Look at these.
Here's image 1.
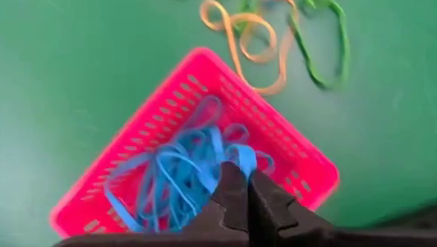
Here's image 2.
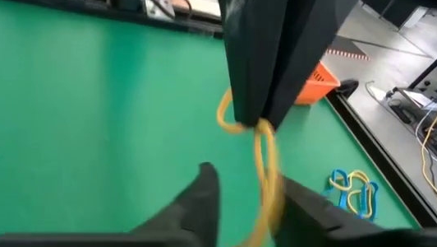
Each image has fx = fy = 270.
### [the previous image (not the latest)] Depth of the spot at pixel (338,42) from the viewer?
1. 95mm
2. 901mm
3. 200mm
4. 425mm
3.

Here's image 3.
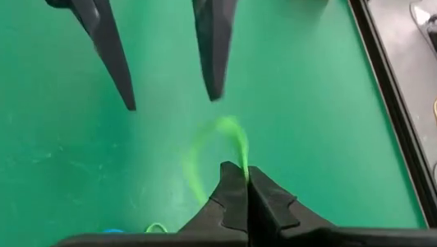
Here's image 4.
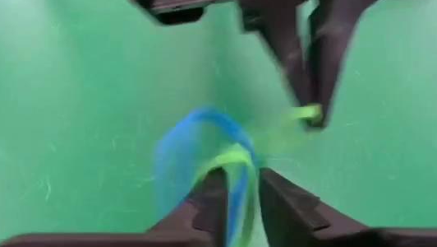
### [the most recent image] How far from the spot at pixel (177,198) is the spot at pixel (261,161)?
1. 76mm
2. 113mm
1.

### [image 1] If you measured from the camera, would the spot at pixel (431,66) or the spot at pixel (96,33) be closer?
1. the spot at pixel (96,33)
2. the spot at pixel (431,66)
2.

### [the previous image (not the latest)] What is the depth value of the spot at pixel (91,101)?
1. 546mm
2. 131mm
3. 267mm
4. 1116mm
3.

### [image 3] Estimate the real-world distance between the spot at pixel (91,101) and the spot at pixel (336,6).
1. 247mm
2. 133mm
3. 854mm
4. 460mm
4.

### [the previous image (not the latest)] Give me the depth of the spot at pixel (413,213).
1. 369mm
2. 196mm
1.

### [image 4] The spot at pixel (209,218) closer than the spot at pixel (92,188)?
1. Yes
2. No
1.

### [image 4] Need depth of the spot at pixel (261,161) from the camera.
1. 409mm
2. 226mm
2.

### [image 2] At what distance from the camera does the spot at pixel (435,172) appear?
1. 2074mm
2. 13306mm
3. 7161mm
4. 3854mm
1.

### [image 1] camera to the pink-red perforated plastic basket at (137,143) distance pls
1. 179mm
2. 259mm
1.

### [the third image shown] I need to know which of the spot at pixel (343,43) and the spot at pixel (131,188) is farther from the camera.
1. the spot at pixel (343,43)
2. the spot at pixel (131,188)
1.

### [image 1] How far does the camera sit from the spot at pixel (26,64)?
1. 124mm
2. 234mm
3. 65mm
2.

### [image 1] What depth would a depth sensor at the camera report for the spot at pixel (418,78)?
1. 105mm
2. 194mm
2.

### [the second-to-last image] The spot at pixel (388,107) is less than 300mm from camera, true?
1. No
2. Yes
1.

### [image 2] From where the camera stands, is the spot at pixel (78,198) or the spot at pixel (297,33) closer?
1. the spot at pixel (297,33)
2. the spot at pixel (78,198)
1.

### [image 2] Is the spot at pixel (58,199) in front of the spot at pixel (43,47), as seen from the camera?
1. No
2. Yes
2.

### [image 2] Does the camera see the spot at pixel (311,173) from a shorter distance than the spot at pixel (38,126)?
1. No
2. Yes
1.

